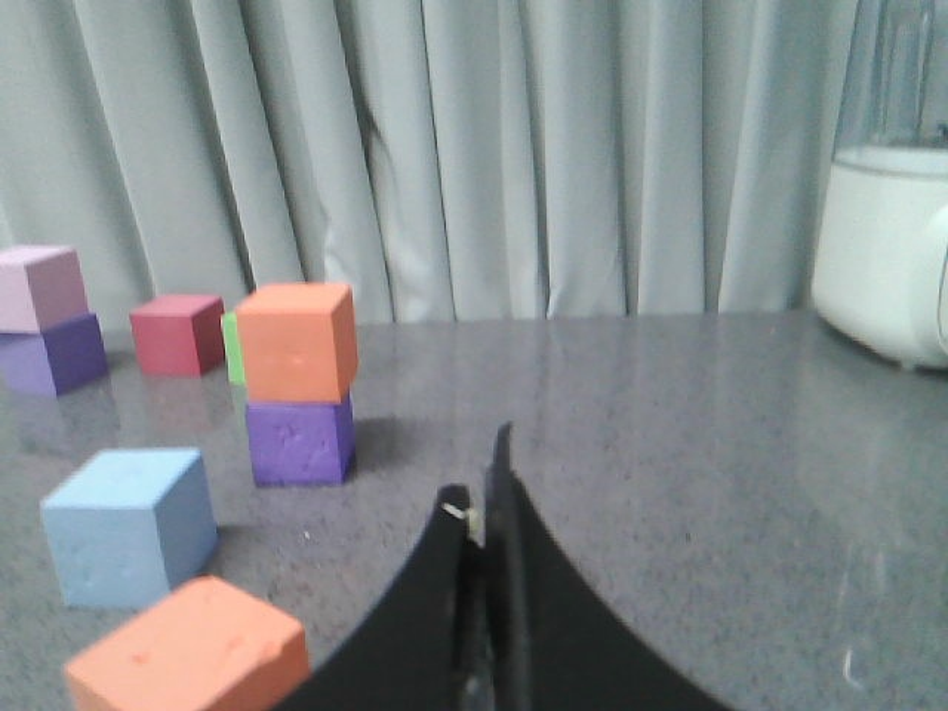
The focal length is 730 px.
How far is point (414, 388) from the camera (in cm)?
64.2
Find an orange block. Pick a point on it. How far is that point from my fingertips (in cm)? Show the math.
Where the fingertips would meet: pixel (487, 538), depth ≈ 11.7 cm
Orange block: pixel (212, 648), depth ≈ 26.9 cm
Ahead = object depth - fingertip depth = 26.9 - 11.7 = 15.2 cm
Right of the fingertips ≈ -9.7 cm
Down from the fingertips ≈ 8.1 cm
Distance = sqrt(ahead^2 + right^2 + down^2) = sqrt(15.2^2 + (-9.7)^2 + 8.1^2) = 19.8 cm
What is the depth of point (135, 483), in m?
0.39
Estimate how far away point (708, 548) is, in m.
0.41
